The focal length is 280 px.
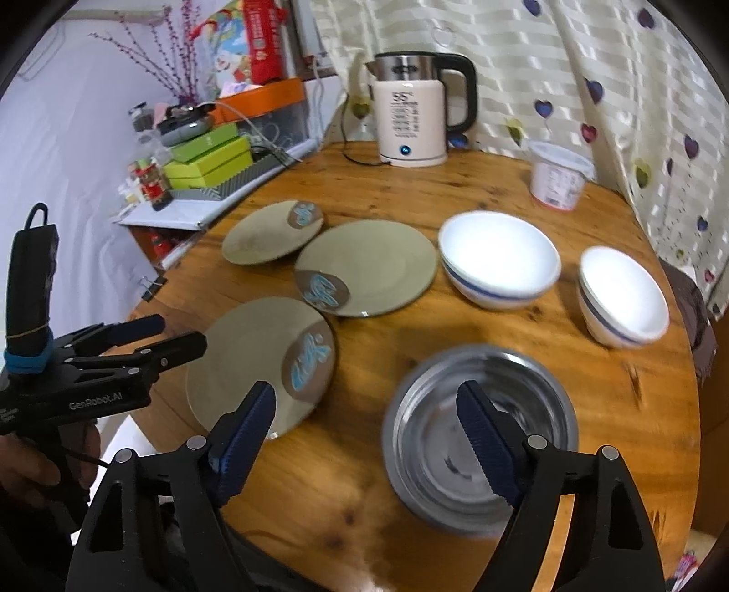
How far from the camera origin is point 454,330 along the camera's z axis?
0.798 ft

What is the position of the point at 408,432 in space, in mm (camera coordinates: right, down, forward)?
(28, 78, 164)

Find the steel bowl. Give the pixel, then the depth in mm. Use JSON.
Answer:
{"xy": [437, 440], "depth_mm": 179}

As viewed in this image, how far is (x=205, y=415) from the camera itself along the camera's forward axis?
203mm

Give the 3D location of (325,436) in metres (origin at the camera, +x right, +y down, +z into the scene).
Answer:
(-0.029, 0.096, 0.196)

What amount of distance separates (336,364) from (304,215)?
242 mm

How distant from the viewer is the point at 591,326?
0.625ft

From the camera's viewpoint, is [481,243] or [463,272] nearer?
[463,272]

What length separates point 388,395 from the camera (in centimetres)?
21.2

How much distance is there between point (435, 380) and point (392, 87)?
1.596ft

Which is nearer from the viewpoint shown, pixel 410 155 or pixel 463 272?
pixel 463 272

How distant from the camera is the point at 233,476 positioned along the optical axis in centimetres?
6.4

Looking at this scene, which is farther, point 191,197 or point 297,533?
point 191,197

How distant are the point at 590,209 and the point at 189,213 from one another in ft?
2.724

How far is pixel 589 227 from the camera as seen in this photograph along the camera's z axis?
0.325 metres

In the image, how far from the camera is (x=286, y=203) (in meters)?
0.409

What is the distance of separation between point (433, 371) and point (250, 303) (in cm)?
20.0

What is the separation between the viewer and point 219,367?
0.794 ft
